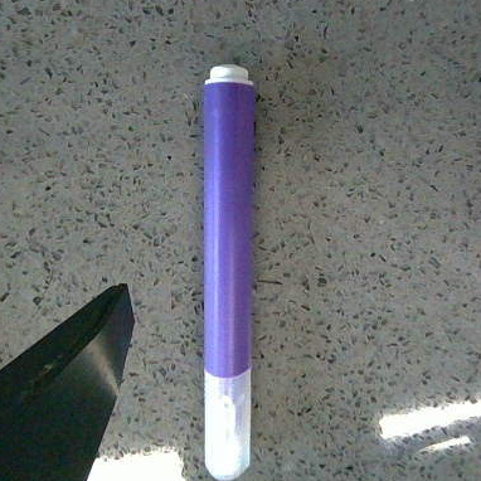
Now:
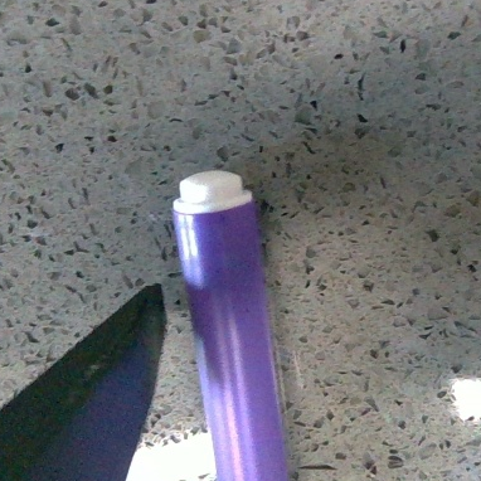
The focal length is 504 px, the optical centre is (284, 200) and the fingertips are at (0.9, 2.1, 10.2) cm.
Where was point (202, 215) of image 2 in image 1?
[222, 84]
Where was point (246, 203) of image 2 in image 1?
[249, 85]
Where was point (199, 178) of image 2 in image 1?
[223, 65]
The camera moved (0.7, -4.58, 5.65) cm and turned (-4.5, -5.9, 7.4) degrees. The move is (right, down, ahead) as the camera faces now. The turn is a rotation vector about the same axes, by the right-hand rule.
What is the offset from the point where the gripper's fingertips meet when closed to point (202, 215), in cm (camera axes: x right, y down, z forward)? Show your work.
Match in image 1: (222, 84)
Lens distortion: small
Corrected for the turn = (222, 84) rotated by (4.5, 5.9, -7.4) degrees = (256, 49)
Parallax in y = 49 − 215 = -166 px
Pixels from centre = 49 − 200 = -151 px
Depth = (focal length × move down − pixels from centre × move ahead) / parallax = (504 × (-4.58) − (-151) × 5.65) / (-166) = (-2308.32 − (-853.15)) / (-166) = -1455.17 / (-166) = 8.8 cm
Right of the camera = (x − centre x) × depth / focal length = (202 − 284) × 8.8 / 504 = -1.4 cm
Down from the camera = (y − centre y) × depth / focal length = (215 − 200) × 8.8 / 504 = 0.3 cm
From the fingertips = (right, down, depth) − fingertips = (-1.4, 0.3, 8.8) − (0.9, 2.1, 10.2) = (-2.3, -1.8, -1.4) cm
Is that point where the fingertips would close? no
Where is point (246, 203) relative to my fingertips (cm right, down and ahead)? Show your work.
Match in image 1: (249, 85)
Lens distortion: small
Corrected for the turn = (249, 85) rotated by (4.5, 5.9, -7.4) degrees = (283, 45)
Parallax in y = 45 − 203 = -158 px
Pixels from centre = 45 − 200 = -155 px
Depth = (focal length × move down − pixels from centre × move ahead) / parallax = (504 × (-4.58) − (-155) × 5.65) / (-158) = (-2308.32 − (-875.75)) / (-158) = -1432.57 / (-158) = 9.1 cm
Right of the camera = (x − centre x) × depth / focal length = (246 − 284) × 9.1 / 504 = -0.7 cm
Down from the camera = (y − centre y) × depth / focal length = (203 − 200) × 9.1 / 504 = 0.1 cm
From the fingertips = (right, down, depth) − fingertips = (-0.7, 0.1, 9.1) − (0.9, 2.1, 10.2) = (-1.6, -2.0, -1.1) cm
Is that point where the fingertips would close? no
